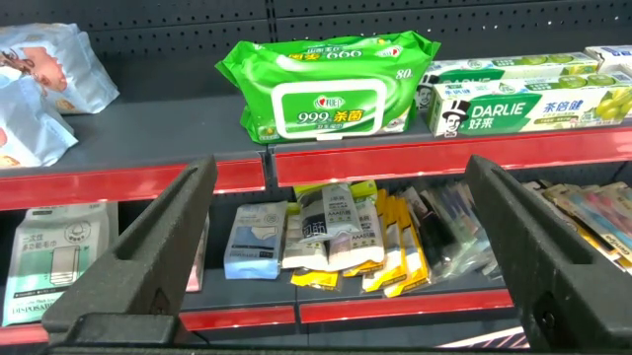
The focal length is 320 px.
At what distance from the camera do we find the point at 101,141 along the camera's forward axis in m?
0.425

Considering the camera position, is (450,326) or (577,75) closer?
(577,75)

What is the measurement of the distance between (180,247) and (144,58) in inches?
23.95

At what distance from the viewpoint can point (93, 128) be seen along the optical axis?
447mm

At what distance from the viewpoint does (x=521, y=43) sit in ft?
1.864

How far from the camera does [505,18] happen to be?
58.6 centimetres

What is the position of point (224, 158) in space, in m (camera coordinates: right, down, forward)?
(-0.103, -0.023, 0.387)

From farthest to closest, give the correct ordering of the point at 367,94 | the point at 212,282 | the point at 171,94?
the point at 212,282 → the point at 171,94 → the point at 367,94

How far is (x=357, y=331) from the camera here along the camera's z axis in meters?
0.951

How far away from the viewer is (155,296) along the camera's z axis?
8.2 cm

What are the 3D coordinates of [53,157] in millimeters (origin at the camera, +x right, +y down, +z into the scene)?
(-312, -25, 398)

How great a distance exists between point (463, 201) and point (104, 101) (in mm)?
733

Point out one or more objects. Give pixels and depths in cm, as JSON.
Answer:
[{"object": "green pack", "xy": [331, 84], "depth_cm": 32.1}]

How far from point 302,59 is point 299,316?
54.3 centimetres

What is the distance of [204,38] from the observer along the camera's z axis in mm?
586

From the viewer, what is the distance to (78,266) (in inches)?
27.63

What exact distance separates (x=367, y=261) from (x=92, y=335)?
25.38 inches
